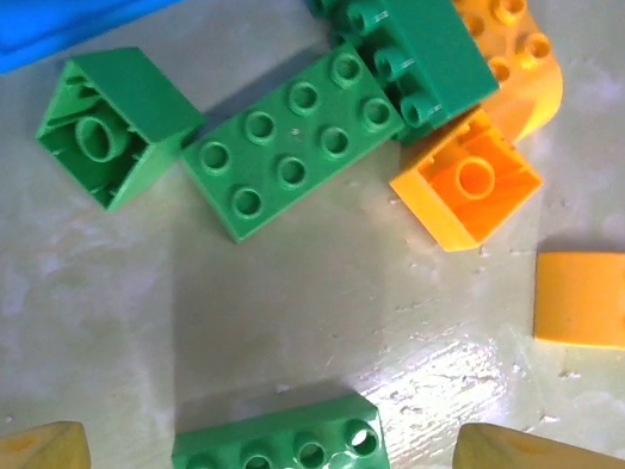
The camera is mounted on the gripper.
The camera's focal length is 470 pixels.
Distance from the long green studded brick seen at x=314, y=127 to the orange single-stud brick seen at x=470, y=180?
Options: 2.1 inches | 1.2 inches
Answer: 2.1 inches
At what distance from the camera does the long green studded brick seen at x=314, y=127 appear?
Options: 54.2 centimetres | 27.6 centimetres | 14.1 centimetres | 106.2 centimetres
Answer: 14.1 centimetres
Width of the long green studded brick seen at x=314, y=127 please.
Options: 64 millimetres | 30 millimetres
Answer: 30 millimetres
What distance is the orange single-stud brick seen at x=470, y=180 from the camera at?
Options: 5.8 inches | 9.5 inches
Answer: 5.8 inches
